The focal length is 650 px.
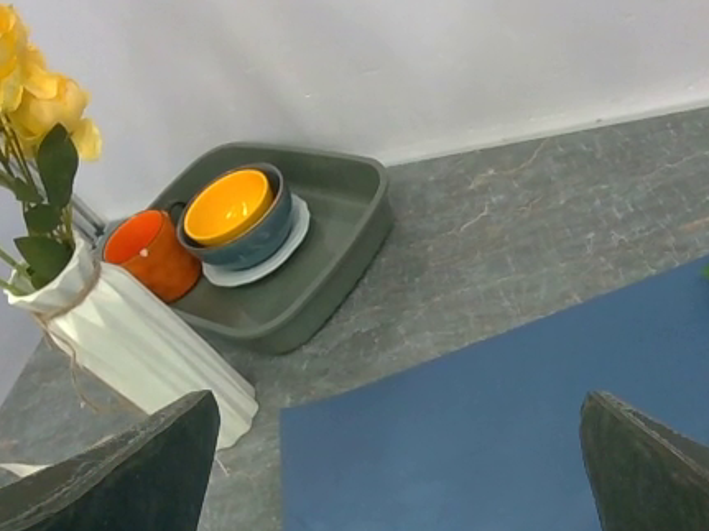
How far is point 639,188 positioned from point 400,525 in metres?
0.389

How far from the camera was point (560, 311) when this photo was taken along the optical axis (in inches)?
21.98

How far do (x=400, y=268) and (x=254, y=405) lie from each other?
20.6 cm

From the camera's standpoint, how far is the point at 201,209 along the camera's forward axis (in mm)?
787

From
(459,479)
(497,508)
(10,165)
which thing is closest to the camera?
(10,165)

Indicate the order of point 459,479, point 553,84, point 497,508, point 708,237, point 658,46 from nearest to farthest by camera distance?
point 497,508
point 459,479
point 708,237
point 658,46
point 553,84

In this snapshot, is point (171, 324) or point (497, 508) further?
point (171, 324)

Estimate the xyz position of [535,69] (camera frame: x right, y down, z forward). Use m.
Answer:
(0.197, -0.211, 0.700)

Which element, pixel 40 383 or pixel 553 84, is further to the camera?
pixel 40 383

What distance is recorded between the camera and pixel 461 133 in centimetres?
78.0

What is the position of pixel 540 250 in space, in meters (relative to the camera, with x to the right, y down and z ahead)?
(0.181, -0.014, 0.615)

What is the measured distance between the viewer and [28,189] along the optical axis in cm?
44.3

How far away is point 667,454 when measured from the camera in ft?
0.318

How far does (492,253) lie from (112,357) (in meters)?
0.362

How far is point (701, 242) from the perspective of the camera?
21.26 inches

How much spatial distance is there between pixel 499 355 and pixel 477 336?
0.033 meters

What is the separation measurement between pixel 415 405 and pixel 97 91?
0.610 m

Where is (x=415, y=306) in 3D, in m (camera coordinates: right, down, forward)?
(0.062, 0.041, 0.639)

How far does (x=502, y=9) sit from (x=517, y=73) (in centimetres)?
7.4

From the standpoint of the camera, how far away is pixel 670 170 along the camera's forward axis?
0.611m

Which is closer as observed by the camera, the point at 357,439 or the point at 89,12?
the point at 357,439

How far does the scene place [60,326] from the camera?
49.9 cm

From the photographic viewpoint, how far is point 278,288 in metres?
0.745
